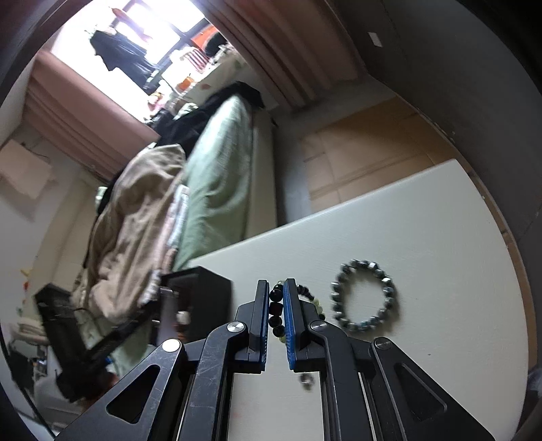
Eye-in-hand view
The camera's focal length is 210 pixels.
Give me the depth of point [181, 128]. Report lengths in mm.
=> 914 mm
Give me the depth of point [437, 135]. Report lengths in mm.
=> 620 mm
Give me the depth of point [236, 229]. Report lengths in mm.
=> 570 mm
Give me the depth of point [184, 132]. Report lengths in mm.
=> 896 mm
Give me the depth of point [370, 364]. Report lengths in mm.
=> 61 mm
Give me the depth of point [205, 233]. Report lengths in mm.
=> 456 mm
